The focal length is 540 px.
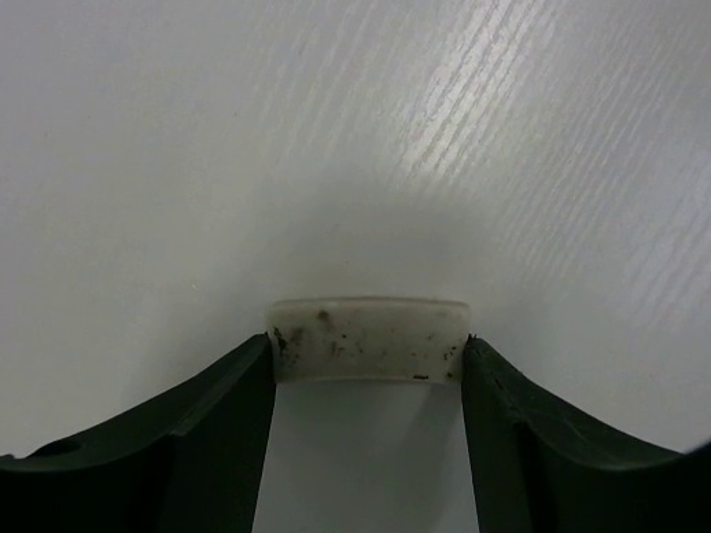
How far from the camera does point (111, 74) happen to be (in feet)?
0.472

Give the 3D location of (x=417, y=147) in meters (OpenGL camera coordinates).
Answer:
(0.016, 0.031, -0.140)

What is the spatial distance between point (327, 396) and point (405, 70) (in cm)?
8.9

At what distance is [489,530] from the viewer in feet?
0.347

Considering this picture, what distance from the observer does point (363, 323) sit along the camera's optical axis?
137 millimetres

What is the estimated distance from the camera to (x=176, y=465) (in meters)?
0.081

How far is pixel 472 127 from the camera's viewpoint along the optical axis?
13.8 centimetres

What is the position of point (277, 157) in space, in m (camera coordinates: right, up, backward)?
(-0.020, 0.028, -0.143)

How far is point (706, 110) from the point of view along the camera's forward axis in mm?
134

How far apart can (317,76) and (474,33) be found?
0.041 m

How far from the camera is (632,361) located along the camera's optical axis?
14.2cm

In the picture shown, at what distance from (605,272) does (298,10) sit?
0.105m

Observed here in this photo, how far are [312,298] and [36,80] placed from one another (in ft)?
0.299

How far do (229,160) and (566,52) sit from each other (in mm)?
91

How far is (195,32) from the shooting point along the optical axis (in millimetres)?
141

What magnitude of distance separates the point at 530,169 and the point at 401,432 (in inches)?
3.11

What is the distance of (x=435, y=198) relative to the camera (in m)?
0.141

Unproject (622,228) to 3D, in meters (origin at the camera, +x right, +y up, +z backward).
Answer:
(0.071, 0.010, -0.138)
